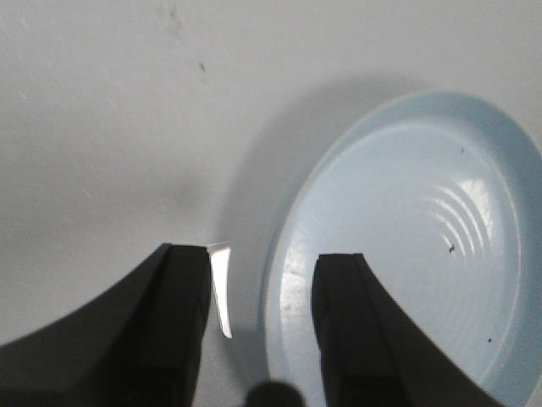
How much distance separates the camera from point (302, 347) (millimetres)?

184mm

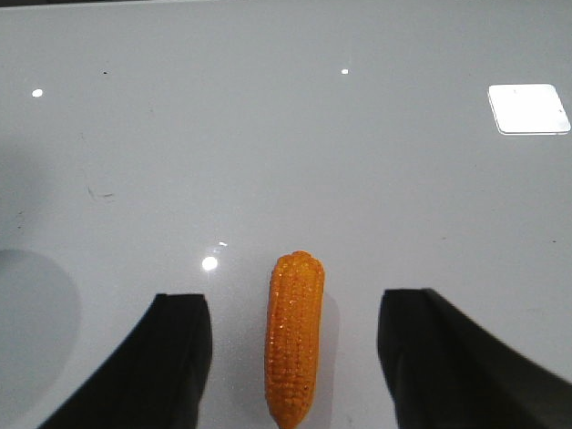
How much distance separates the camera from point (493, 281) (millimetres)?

397mm

